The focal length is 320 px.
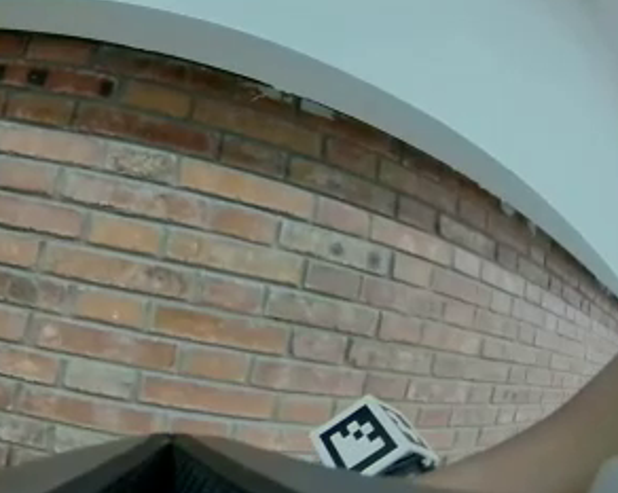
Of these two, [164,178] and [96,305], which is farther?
[164,178]

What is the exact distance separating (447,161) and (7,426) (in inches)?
36.78

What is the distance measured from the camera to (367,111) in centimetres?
55.5

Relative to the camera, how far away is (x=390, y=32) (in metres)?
0.52

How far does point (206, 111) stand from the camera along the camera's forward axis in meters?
0.49

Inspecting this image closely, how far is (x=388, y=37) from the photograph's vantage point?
51.4 cm

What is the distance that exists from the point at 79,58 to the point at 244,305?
0.49 metres

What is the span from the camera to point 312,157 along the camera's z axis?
0.58 m

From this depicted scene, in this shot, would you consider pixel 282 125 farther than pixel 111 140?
Yes

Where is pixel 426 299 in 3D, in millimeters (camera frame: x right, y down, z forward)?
(249, 105, 705)

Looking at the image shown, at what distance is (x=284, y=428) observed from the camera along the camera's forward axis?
52.6 centimetres

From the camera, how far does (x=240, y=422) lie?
484mm

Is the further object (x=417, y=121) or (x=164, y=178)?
(x=417, y=121)

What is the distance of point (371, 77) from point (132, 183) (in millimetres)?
391

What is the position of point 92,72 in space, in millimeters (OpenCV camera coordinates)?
(-316, -296, 402)

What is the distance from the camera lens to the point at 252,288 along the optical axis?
50.9 centimetres

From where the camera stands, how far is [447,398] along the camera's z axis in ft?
2.43

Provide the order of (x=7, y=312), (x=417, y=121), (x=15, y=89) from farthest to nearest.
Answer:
(x=417, y=121)
(x=15, y=89)
(x=7, y=312)

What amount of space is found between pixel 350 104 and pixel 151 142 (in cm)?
32.8

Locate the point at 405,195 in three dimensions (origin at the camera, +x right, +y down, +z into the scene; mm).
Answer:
(195, -102, 688)

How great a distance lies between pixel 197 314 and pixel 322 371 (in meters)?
0.25

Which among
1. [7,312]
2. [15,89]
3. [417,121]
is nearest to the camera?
[7,312]

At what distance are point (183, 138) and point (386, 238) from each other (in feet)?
1.36
